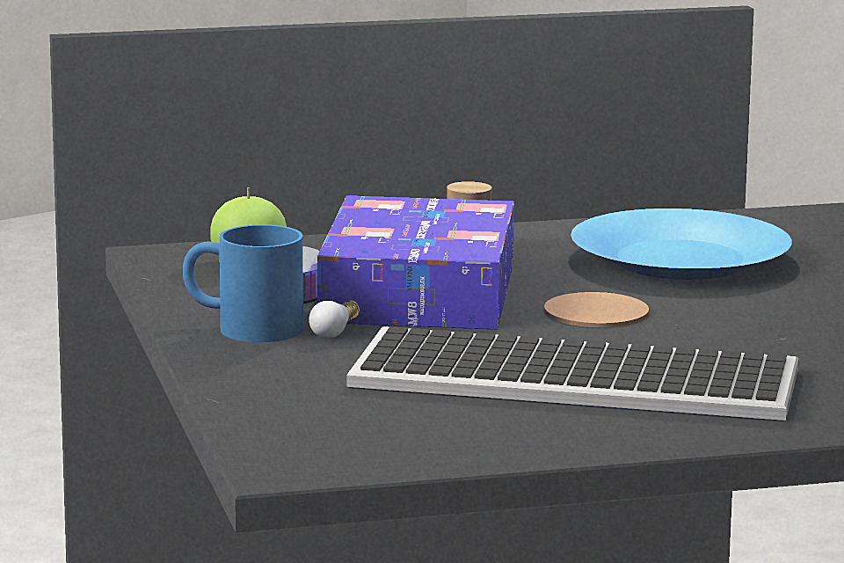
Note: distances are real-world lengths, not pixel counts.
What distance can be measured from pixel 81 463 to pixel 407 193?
0.469 meters

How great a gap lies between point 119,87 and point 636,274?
66.0cm

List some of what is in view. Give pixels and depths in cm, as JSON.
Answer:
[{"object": "bulb", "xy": [332, 318], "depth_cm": 233.0}, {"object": "mug", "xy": [255, 281], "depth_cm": 231.9}]

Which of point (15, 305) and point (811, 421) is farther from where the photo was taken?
point (15, 305)

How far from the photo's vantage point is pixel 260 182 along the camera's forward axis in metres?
2.960

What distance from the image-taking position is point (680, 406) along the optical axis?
216.4cm

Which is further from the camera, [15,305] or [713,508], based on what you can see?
[15,305]

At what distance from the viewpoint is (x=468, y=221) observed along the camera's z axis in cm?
248.2

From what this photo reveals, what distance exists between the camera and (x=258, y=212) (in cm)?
251.7

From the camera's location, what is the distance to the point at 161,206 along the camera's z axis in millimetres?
2940

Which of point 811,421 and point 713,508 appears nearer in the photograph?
point 811,421

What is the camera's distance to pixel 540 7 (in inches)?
258.82

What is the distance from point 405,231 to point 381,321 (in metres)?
0.104

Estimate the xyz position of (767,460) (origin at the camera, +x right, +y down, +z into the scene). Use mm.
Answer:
(266, 138, 2086)

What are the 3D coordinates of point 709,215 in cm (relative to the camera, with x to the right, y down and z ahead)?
(28.3, -6.5, 266.7)

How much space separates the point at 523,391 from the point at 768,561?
7.034 ft

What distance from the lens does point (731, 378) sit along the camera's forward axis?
2200 millimetres

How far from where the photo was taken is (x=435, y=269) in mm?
2364
